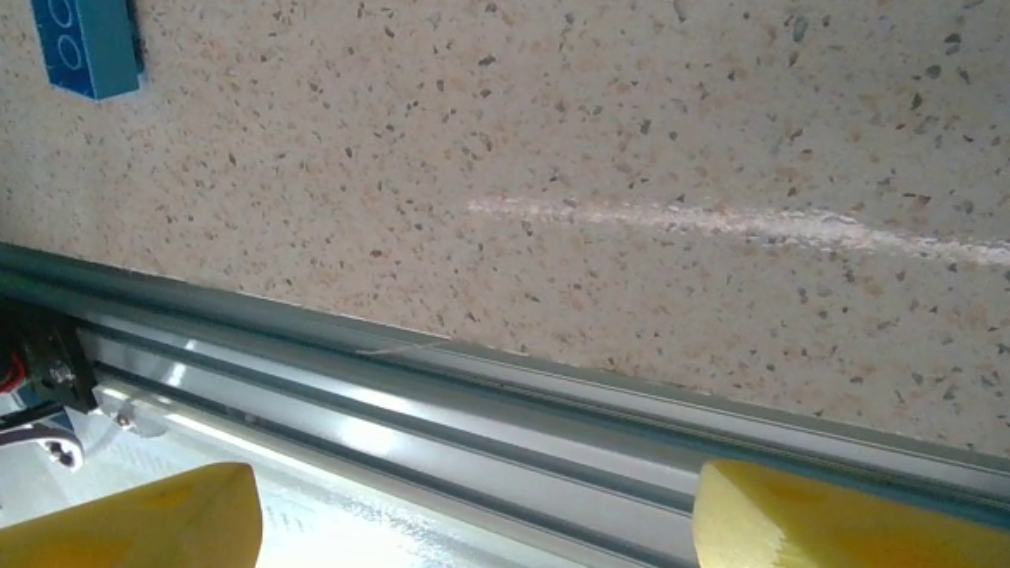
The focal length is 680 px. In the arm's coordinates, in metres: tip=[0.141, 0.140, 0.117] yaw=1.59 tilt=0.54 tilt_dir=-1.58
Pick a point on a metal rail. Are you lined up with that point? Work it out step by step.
Metal rail: pixel (567, 410)
Where the gripper would land: (688, 219)
Offset right in the picture ≈ -0.035 m
Offset up in the picture ≈ -0.083 m
Picture right, in the arm's axes = (cos(yaw), sin(yaw)) = (cos(1.59), sin(1.59)) = (-0.019, 1.000)
Picture up, in the arm's axes = (-sin(yaw), cos(yaw)) = (-1.000, -0.019)
Move = offset right × picture right + offset up × picture up = -0.035 × (-0.019, 1.000) + (-0.083) × (-1.000, -0.019) = (0.084, -0.033) m
Target = tip + move = (0.141, 0.140) + (0.084, -0.033) = (0.225, 0.107) m
Length of the move = √(0.084² + (-0.033)²) = 0.090 m
Lined up (within 0.02 m)? 0.090 ≥ 0.02, so no
